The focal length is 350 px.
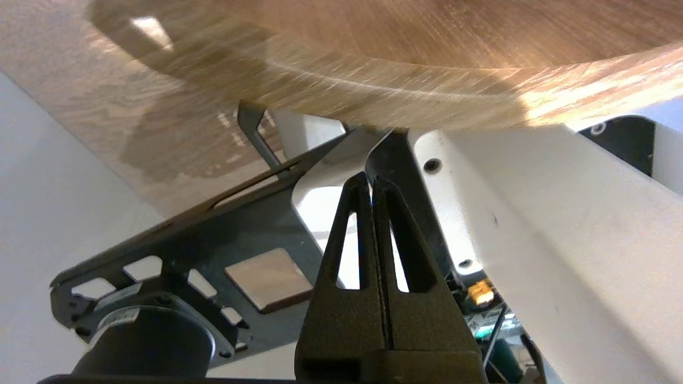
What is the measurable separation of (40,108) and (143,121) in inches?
7.64

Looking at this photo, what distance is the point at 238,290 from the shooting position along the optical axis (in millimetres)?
276

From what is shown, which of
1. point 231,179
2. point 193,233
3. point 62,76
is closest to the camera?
point 193,233

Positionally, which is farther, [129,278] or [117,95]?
[117,95]

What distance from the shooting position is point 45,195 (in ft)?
2.247

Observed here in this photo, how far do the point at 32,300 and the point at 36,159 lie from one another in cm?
27.3

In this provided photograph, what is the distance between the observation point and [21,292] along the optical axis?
0.604m

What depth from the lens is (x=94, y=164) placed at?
81.5cm

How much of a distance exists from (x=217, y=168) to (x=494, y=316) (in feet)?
2.580

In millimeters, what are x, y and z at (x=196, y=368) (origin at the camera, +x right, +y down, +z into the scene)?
(-109, 130, 259)

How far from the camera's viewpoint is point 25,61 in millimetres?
665

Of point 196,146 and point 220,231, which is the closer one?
point 220,231

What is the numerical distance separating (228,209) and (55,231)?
66.6 cm

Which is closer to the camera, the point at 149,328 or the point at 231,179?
the point at 149,328

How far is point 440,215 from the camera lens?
9.39 inches

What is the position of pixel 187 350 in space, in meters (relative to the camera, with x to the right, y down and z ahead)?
(-0.114, 0.115, 0.255)

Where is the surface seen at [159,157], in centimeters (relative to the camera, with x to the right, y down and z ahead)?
(-44.9, -9.3, 85.4)

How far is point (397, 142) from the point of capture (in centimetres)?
21.5

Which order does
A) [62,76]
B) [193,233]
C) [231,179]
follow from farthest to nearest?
1. [231,179]
2. [62,76]
3. [193,233]

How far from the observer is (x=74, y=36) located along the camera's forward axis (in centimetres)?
64.6

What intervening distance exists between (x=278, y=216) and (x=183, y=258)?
0.081 meters

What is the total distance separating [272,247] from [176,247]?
6.9cm

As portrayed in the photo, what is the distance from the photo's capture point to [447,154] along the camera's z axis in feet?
0.680
